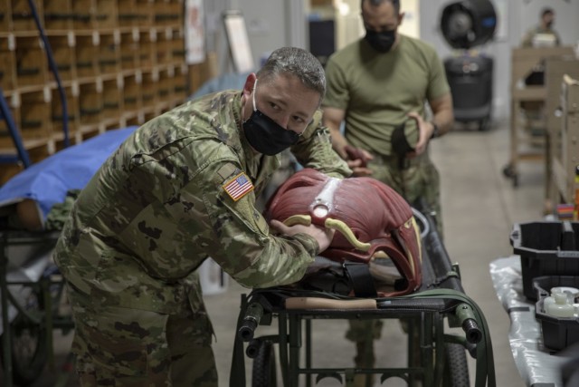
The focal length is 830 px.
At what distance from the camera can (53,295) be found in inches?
166

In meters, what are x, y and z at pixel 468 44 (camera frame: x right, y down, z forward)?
(2.15, -1.78, 10.02)

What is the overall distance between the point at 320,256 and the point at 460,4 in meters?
8.04

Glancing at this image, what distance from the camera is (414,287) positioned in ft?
7.30

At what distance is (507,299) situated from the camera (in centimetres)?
235

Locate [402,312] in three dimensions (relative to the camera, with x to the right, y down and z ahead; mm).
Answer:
(274, 288, 2025)

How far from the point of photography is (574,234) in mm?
2432

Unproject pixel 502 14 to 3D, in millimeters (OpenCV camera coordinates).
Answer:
(2819, -2370, 11023)

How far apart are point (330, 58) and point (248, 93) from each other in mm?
1497

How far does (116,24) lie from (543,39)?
158 inches

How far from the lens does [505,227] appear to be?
6.30 meters

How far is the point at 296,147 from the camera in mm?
2611

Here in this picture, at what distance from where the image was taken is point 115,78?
268 inches

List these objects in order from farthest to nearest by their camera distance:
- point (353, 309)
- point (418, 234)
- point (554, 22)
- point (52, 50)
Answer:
point (554, 22) → point (52, 50) → point (418, 234) → point (353, 309)

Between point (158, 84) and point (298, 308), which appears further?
point (158, 84)

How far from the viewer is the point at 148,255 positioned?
7.11ft

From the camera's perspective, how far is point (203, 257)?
7.28 feet

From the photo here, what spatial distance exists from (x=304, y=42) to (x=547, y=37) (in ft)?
11.1

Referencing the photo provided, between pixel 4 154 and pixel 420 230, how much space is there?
2.80m

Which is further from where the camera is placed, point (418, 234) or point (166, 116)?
point (418, 234)

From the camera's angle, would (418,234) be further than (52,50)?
No

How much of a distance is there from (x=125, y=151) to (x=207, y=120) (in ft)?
0.77

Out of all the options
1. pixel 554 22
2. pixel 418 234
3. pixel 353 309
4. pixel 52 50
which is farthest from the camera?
pixel 554 22
